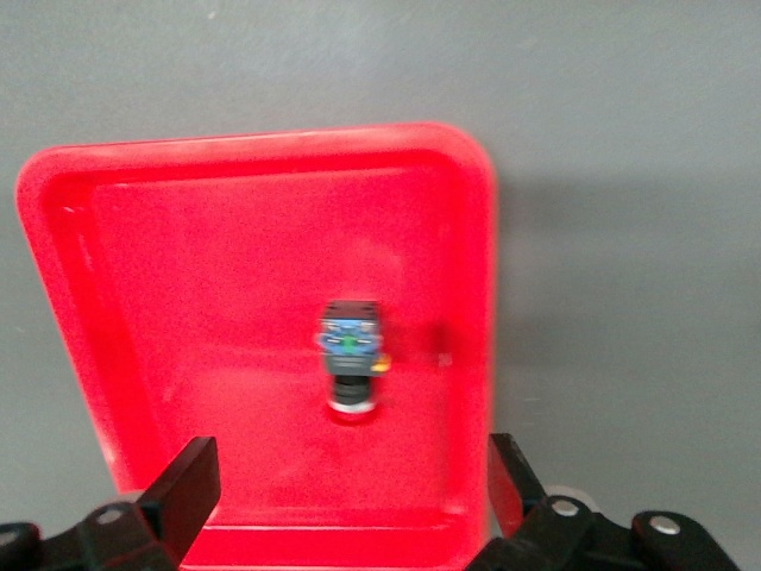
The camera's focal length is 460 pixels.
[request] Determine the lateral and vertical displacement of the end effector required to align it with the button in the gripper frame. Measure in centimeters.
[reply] left: 1.0cm and up: 1.1cm
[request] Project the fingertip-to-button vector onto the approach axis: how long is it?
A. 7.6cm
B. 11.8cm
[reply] B. 11.8cm
